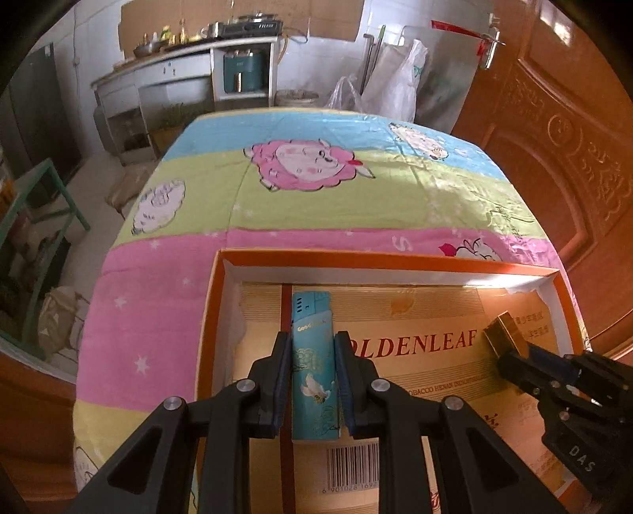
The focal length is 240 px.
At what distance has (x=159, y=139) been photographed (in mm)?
1167

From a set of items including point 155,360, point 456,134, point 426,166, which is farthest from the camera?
point 456,134

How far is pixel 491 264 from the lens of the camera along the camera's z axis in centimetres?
14.0

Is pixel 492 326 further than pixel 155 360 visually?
Yes

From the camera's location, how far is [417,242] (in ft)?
0.60

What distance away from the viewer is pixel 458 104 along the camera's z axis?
33.01 inches

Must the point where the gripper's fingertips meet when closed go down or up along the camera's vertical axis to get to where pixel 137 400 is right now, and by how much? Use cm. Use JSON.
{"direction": "down", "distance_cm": 3.8}

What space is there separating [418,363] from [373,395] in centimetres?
6.8

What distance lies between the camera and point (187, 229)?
0.558ft

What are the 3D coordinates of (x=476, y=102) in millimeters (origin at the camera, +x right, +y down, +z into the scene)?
(553, -596, 528)

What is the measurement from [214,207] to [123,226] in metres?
0.09

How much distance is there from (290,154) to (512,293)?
261 millimetres

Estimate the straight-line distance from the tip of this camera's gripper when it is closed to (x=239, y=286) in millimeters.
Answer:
55

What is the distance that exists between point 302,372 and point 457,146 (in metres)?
0.44

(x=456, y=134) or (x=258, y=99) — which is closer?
(x=456, y=134)

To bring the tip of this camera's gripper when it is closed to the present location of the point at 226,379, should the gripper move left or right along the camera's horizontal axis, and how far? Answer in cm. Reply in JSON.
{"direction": "left", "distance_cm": 4.6}

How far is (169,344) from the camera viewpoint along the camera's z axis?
0.402ft

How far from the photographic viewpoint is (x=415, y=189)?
22.3 centimetres

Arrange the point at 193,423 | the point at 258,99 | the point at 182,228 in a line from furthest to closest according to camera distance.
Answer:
the point at 258,99
the point at 182,228
the point at 193,423

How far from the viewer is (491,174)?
0.30 meters

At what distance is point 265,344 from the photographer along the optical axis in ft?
0.42

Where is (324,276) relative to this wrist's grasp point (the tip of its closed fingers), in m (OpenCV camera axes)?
(0.006, -0.035, 0.012)

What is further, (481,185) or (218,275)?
(481,185)

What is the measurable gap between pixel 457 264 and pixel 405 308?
0.05 m

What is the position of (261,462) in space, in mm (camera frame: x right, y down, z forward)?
(-26, 91, 91)

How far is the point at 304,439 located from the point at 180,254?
143 millimetres

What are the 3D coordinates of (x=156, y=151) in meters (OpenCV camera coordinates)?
(-1.073, -0.849, 1.225)
